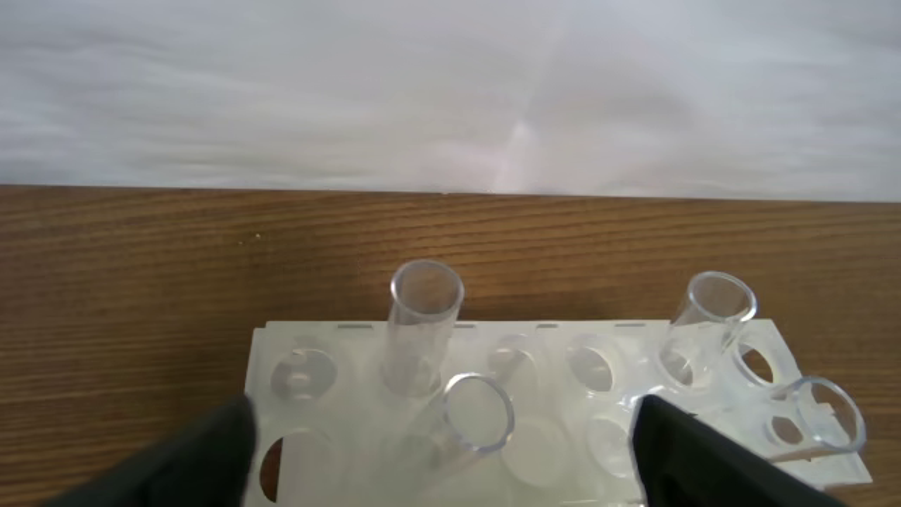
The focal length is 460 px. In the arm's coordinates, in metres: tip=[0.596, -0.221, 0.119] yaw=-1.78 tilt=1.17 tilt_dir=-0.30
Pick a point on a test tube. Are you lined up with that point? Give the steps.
Test tube: at (408, 357)
Where the gripper would land if it went straight down: (419, 469)
Error right in the image ≈ -0.008 m
Error up in the image ≈ 0.026 m
Image right, in the arm's axes = (cos(yaw), sin(yaw)) = (cos(-1.78), sin(-1.78)) = (-0.208, -0.978)
Image up, in the arm's axes = (-sin(yaw), cos(yaw)) = (0.978, -0.208)
Move = error right × image right + error up × image up = -0.008 × (-0.208, -0.978) + 0.026 × (0.978, -0.208) = (0.027, 0.002) m
Goal = tip + move = (0.596, -0.221) + (0.027, 0.002) = (0.623, -0.219) m
Length of the move = √(0.027² + 0.002²) = 0.027 m
Lined up (within 0.02 m)? 0.027 ≥ 0.02, so no
